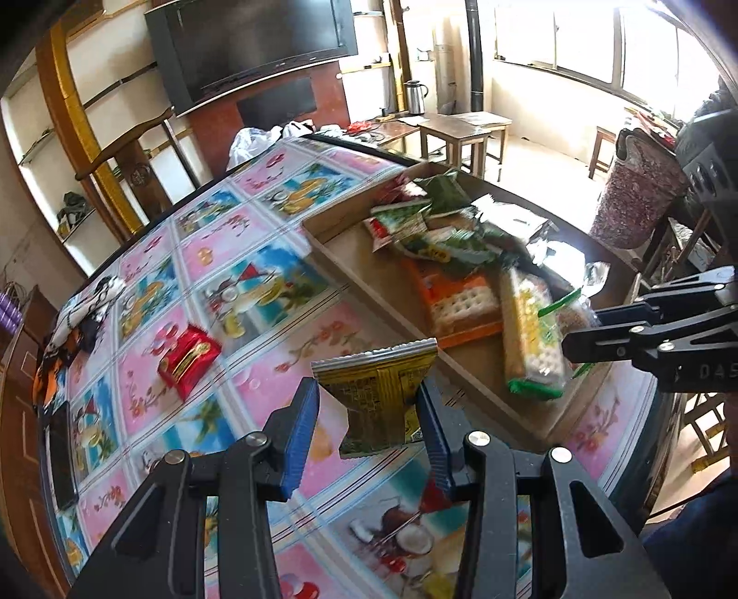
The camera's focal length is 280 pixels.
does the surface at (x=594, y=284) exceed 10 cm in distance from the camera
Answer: yes
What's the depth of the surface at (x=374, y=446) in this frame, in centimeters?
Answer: 12.3 cm
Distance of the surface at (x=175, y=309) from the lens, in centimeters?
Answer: 29.8 cm
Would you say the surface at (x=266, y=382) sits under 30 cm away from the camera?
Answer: yes
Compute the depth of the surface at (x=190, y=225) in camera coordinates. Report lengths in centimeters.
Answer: 43.2 cm
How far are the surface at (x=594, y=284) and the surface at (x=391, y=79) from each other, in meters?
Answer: 2.434 m
